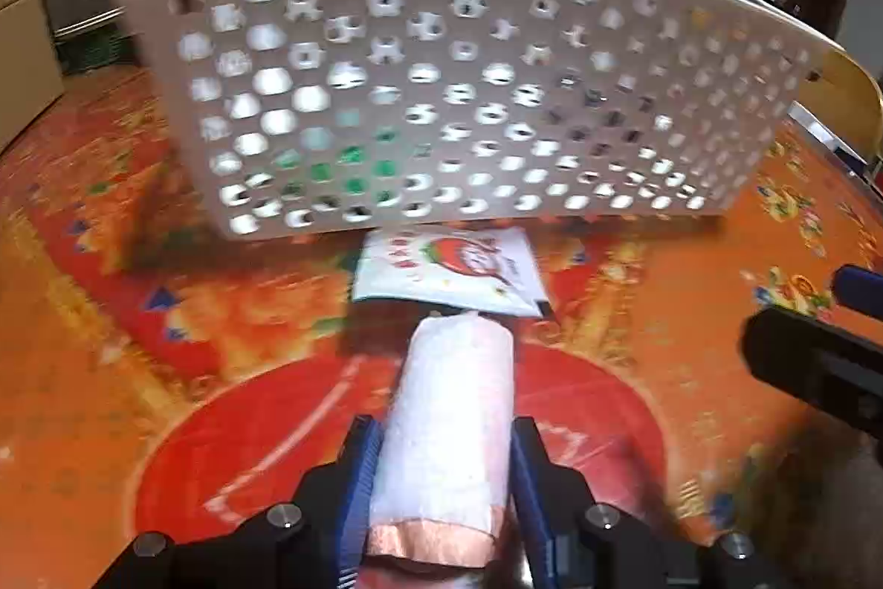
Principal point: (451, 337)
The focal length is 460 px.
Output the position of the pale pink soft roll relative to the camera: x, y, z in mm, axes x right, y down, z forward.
-1, 44, 101
